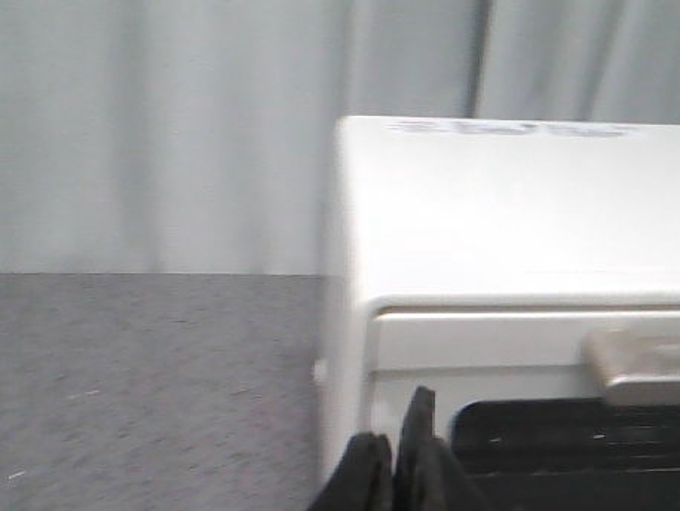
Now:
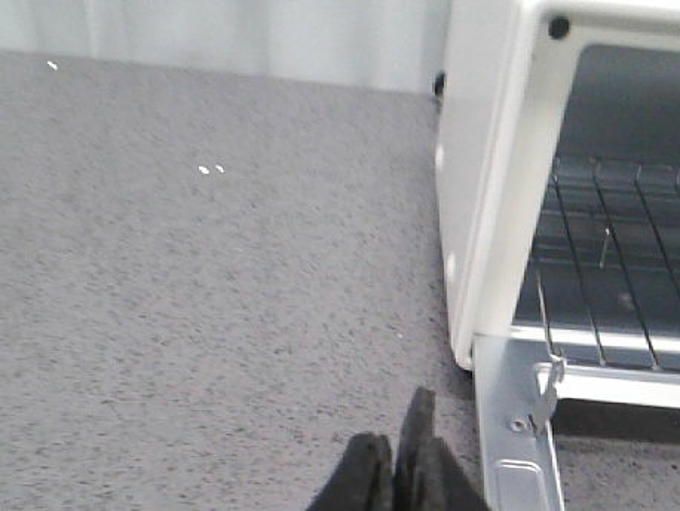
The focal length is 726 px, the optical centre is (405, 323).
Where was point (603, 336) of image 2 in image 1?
out of view
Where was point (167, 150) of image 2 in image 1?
[41, 372]
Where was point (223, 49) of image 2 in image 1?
[108, 251]
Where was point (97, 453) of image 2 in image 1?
out of view
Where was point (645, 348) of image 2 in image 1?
out of view
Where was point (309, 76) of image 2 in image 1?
[199, 269]
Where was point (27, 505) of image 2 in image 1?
out of view
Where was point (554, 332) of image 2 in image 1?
out of view
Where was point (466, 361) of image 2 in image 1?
out of view
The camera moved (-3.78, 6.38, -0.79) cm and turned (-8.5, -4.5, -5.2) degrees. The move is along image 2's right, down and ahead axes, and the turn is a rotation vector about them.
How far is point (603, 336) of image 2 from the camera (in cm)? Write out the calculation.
Same point in image 1: out of view, so can't triangulate
Depth ≈ 36.5 cm
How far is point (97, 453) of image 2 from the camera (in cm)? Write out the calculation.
Same point in image 1: out of view, so can't triangulate
Depth ≈ 33.2 cm
